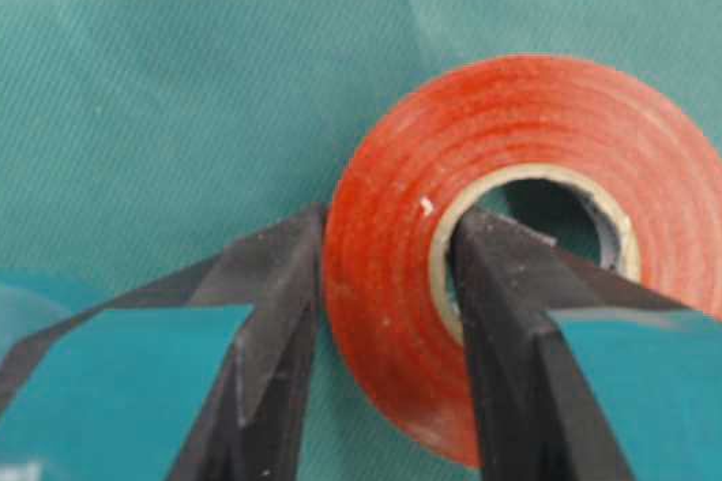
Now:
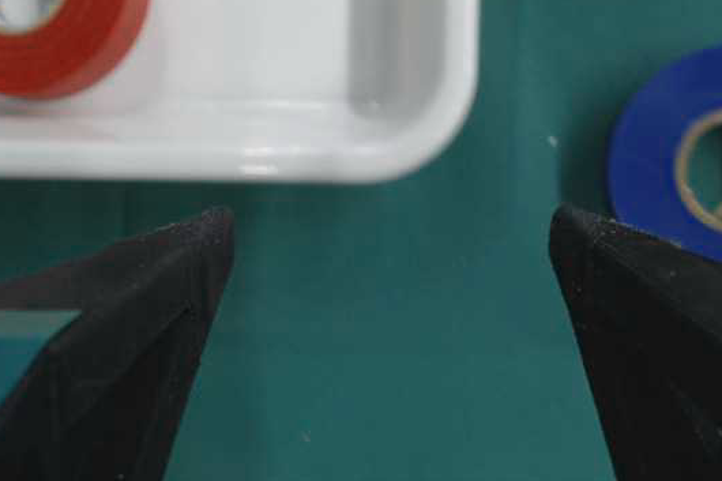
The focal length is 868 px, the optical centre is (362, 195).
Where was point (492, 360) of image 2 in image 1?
out of view
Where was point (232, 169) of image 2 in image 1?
out of view
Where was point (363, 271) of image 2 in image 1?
out of view
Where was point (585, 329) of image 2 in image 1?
on the gripper
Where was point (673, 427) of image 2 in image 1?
on the gripper
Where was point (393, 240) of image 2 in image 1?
out of view
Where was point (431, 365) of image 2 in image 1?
out of view
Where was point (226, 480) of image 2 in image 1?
out of view
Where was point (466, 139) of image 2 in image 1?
out of view
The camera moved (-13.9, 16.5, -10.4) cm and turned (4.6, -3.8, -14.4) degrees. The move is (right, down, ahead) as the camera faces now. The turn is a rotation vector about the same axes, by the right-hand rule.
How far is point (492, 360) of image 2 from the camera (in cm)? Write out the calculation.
Match in image 1: out of view, so can't triangulate
Depth ≈ 26.9 cm
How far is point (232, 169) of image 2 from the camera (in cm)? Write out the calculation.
Match in image 1: out of view, so can't triangulate
Depth ≈ 24.0 cm
